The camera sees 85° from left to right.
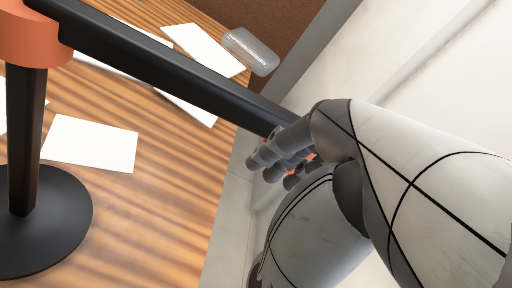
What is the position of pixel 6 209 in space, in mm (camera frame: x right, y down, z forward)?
(-504, 132, 562)

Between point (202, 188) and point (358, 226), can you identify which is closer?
point (358, 226)

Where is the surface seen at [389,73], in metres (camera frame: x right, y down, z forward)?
(0.580, -0.307, 1.211)

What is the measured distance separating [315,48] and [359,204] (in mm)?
2518

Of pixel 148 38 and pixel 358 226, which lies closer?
pixel 358 226

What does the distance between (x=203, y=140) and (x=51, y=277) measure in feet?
1.941

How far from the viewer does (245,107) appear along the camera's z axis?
36.1 cm

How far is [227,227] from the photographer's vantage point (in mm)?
1737

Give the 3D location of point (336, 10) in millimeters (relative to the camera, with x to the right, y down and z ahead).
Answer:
(634, -1051, 2193)

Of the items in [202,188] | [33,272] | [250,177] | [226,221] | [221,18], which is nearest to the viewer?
[33,272]

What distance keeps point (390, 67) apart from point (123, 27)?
1.190m

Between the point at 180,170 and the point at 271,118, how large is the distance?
59.1 centimetres

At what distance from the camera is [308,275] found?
88 mm

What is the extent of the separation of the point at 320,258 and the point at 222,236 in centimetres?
169.2

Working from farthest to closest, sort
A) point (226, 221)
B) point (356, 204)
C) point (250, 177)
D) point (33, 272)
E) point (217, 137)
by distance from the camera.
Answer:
point (250, 177) → point (226, 221) → point (217, 137) → point (33, 272) → point (356, 204)

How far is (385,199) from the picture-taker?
6.8 centimetres

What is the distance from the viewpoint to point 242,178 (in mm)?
2078

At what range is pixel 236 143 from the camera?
2297 millimetres

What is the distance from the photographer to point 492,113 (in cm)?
80.0

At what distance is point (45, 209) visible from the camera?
59.8 centimetres

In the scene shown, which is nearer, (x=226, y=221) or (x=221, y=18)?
(x=226, y=221)

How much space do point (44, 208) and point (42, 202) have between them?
1.5 cm

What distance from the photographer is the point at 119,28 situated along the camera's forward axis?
1.030 ft
